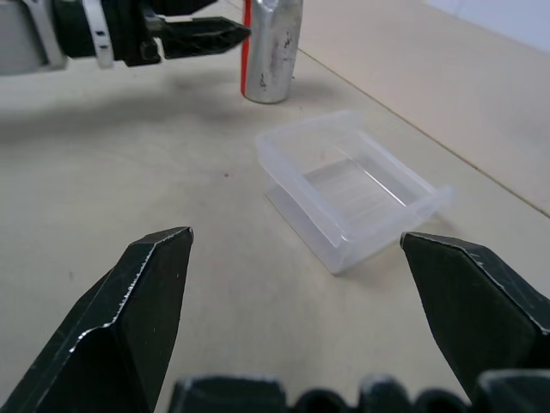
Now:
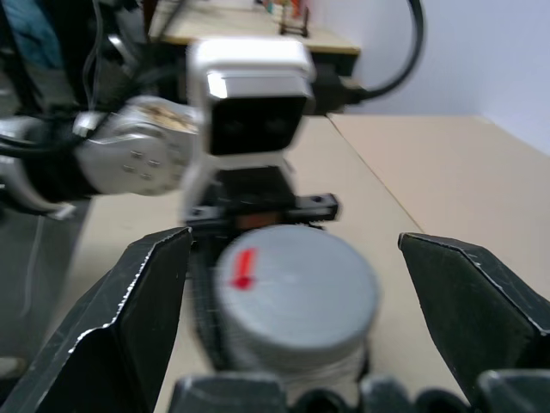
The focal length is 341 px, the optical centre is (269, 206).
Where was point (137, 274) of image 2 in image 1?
on the gripper
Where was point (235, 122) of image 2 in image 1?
out of view
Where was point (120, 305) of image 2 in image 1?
on the gripper
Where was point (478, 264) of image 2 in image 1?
on the gripper
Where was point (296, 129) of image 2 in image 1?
out of view
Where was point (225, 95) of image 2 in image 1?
out of view
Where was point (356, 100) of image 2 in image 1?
out of view
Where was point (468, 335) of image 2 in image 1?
on the gripper
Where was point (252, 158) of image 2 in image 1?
out of view
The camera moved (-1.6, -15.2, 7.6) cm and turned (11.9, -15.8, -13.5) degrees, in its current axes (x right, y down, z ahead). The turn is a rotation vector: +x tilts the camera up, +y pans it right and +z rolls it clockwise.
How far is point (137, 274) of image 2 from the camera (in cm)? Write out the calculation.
Same point in image 1: it moves with the camera, so can't triangulate
Depth by eye ≈ 6.7 cm
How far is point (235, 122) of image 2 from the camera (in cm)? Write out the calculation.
Same point in image 1: out of view, so can't triangulate
Depth by eye ≈ 13.8 cm
